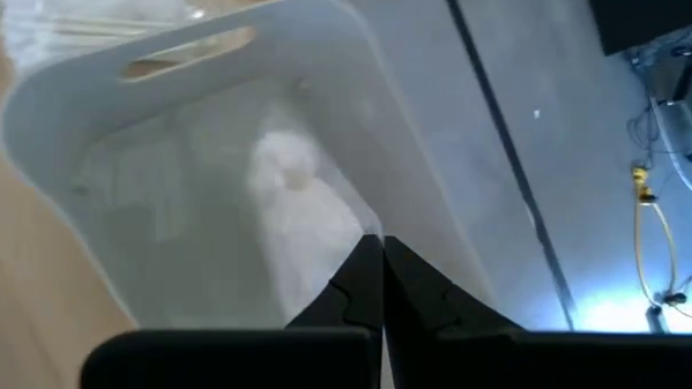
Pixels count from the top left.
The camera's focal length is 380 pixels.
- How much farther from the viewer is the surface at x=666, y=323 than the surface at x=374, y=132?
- 1950mm
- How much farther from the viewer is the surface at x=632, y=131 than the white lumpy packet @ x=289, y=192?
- 2003mm
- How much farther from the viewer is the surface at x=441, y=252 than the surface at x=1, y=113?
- 99mm
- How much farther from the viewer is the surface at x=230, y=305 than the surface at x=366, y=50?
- 30mm
